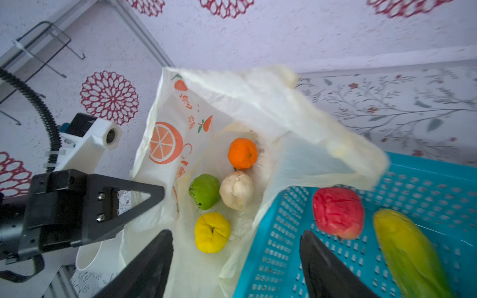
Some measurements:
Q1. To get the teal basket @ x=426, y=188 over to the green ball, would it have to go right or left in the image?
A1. left

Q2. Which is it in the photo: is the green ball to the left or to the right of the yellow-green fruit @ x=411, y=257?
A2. left

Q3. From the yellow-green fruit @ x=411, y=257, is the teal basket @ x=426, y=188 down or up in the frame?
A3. up

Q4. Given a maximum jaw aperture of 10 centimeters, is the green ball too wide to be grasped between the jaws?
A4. No.

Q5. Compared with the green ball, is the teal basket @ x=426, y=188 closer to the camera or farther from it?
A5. closer

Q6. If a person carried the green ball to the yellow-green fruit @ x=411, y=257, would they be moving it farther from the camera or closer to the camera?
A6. closer

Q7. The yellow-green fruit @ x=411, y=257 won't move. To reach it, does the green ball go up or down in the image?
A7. down

